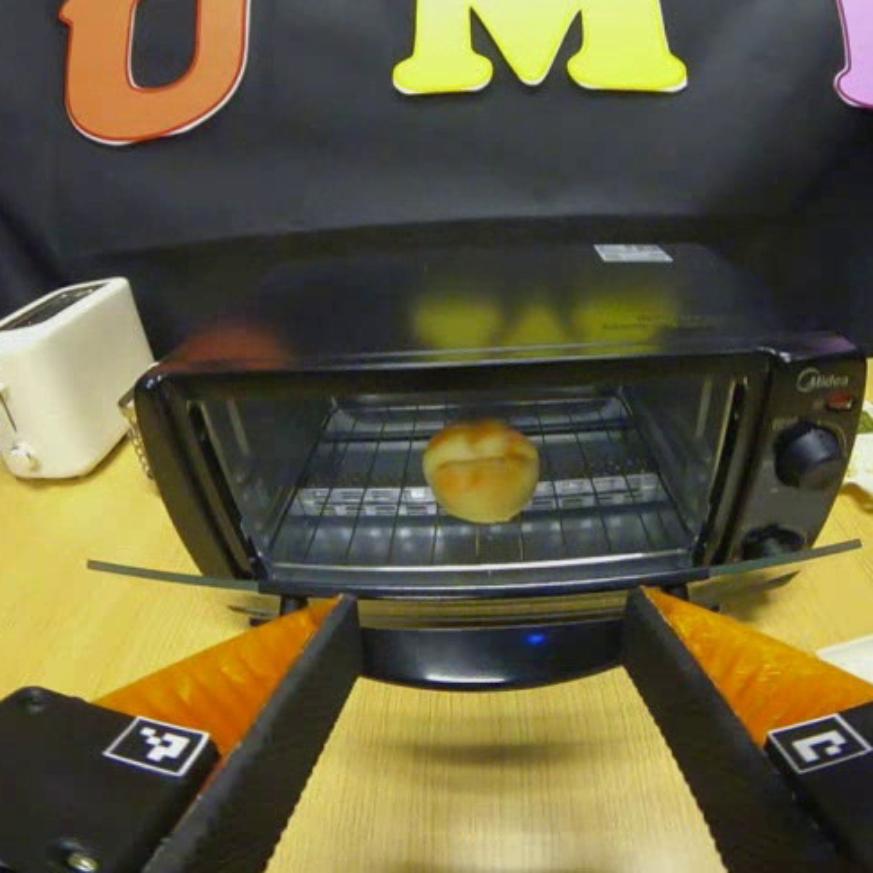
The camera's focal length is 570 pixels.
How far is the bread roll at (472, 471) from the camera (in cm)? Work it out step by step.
Real span ~ 6.2 cm
Edges: (424, 471), (537, 471)
Span in pixels = 537 - 424 = 113 px
Distance = focal length * real span / span in pixels = 570 * 6.2 / 113 = 31.3 cm
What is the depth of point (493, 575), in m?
0.282
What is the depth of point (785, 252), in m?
0.610
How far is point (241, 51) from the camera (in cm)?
48.4
